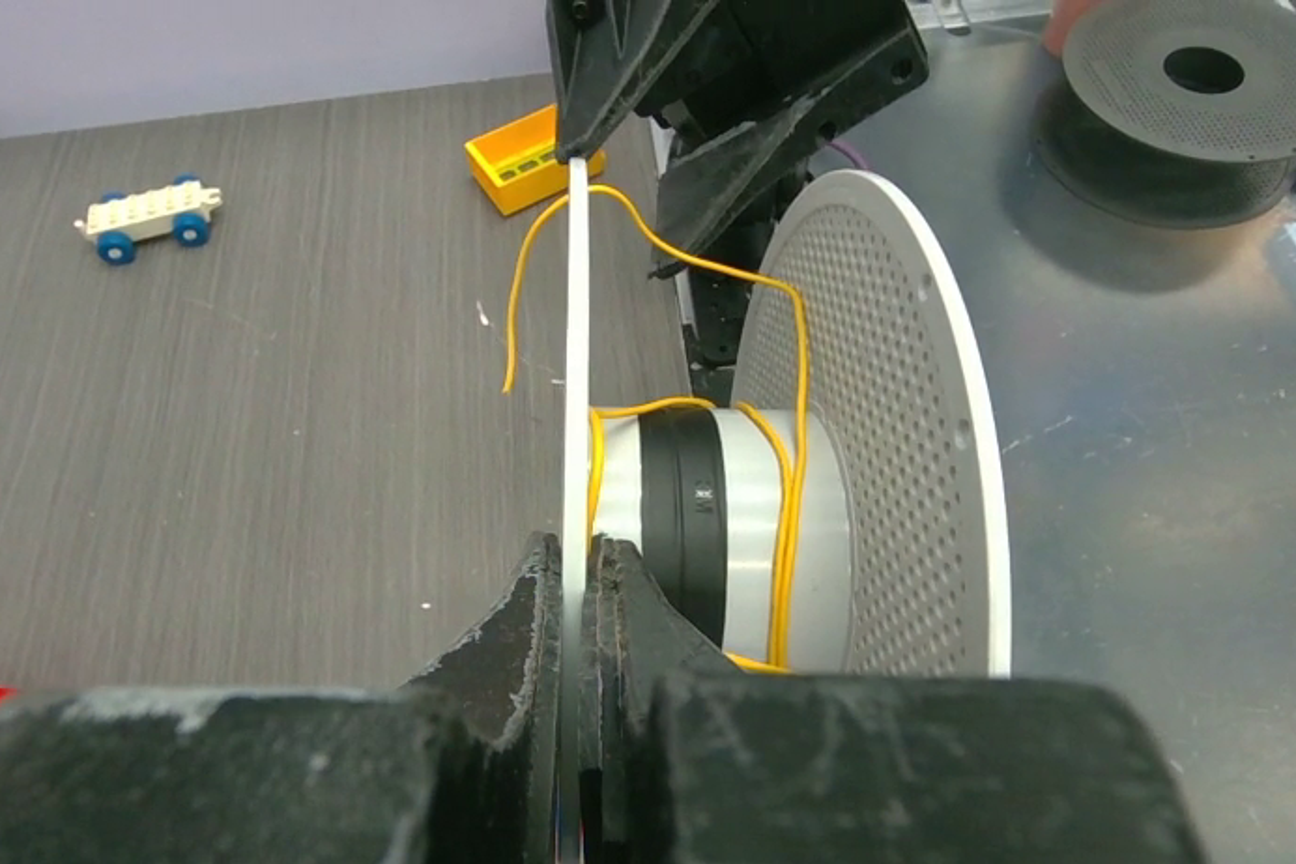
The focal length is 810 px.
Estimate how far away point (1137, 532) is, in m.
0.510
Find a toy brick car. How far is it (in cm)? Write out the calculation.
Position in the image: (129, 219)
Endpoints: (86, 237), (221, 202)
Apparent size = √((221 - 86)² + (237 - 202)²) = 139 px
Physical size ≈ 11.4 cm
Depth = focal length × physical size / apparent size = 810 × 11.4 / 139 = 66.4 cm
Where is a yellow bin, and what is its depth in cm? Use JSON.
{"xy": [515, 167], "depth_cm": 68.4}
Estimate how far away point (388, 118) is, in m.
0.757
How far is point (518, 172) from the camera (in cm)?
68.2
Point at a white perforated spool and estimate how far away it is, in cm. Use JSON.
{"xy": [900, 401], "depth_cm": 14.8}
